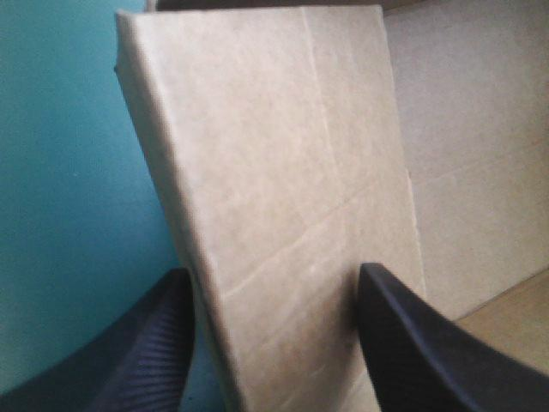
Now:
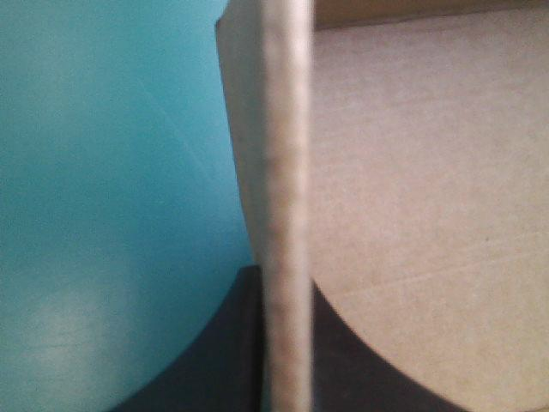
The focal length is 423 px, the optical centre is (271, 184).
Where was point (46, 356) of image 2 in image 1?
out of view
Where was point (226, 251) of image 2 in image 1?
[145, 218]
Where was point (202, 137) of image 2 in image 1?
[116, 114]
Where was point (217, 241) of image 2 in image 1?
[135, 210]
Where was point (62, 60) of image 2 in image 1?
out of view
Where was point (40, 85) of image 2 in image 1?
out of view
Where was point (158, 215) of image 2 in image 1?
[74, 188]
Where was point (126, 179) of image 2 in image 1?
[38, 155]
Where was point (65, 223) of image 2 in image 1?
out of view
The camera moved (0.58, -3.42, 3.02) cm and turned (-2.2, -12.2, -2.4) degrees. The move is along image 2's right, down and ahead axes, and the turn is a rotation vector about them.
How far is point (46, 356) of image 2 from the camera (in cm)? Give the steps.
Same point in image 1: out of view, so can't triangulate
Depth by eye ≈ 27.3 cm
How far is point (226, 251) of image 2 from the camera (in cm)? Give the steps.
Same point in image 1: (145, 218)
Lens distortion: small
Without the rotation = (145, 218) rotated by (2.2, 12.2, 2.4) degrees = (238, 197)
Parallax in y = 197 − 251 = -54 px
Pixels from centre = 197 − 184 = 13 px
Depth = (focal length × move down − pixels from centre × move ahead) / parallax = (423 × (-3.42) − 13 × 3.02) / (-54) = (-1446.66 − 39.26) / (-54) = -1485.92 / (-54) = 27.5 cm
